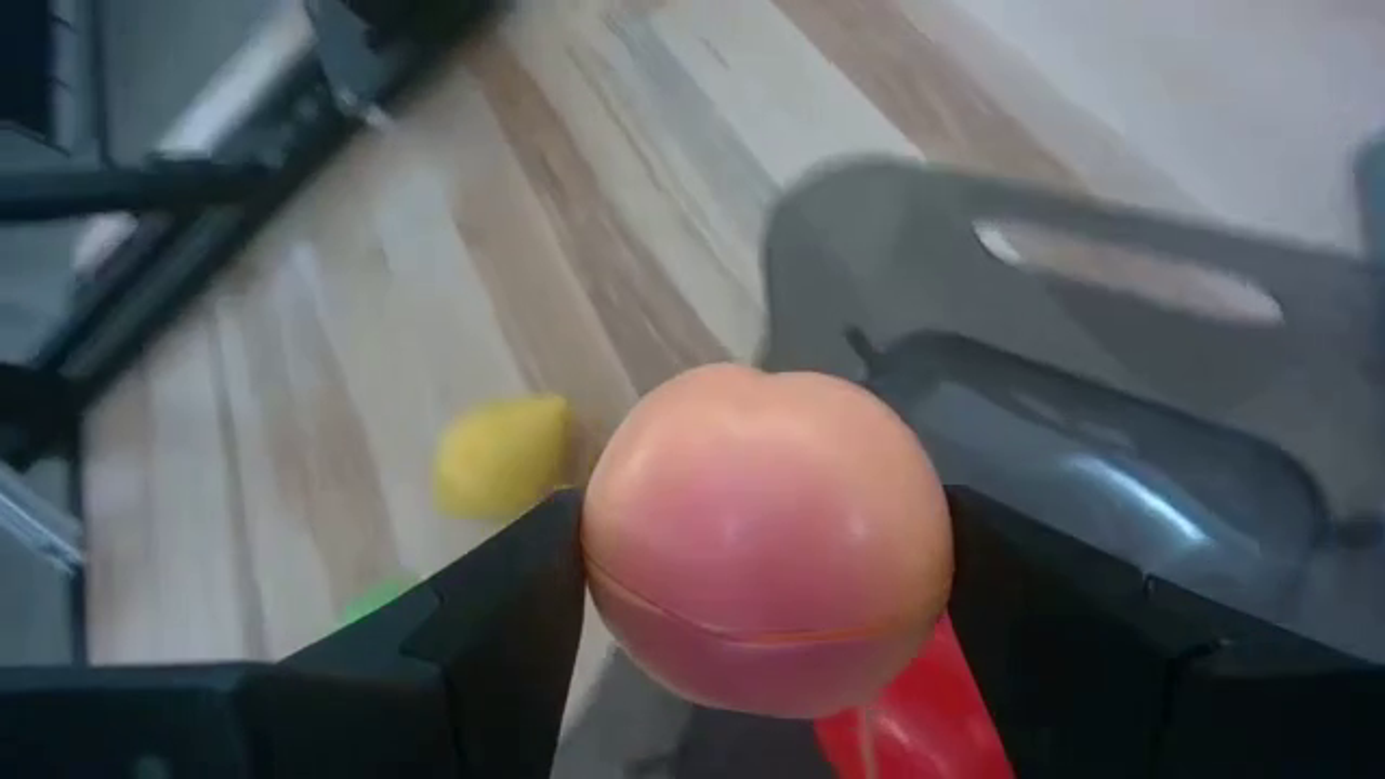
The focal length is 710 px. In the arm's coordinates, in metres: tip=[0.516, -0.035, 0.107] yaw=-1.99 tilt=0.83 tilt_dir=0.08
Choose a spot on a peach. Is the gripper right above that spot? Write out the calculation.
Peach: at (769, 537)
Spot straight below the gripper: (762, 511)
Gap right in the picture ≈ 0.010 m
Gap up in the picture ≈ -0.008 m
Picture right, in the arm's axes = (cos(yaw), sin(yaw)) = (cos(-1.99), sin(-1.99)) = (-0.407, -0.913)
Picture up, in the arm's axes = (-sin(yaw), cos(yaw)) = (0.913, -0.407)
Move = gap right * picture right + gap up * picture up = 0.010 * (-0.407, -0.913) + (-0.008) * (0.913, -0.407) = (-0.011, -0.006) m
New position = tip + move = (0.516, -0.035) + (-0.011, -0.006) = (0.505, -0.041) m
Length of the move = sqrt((-0.011)^2 + (-0.006)^2) = 0.013 m
Lined up (within 0.02 m)? 0.013 < 0.02, so yes
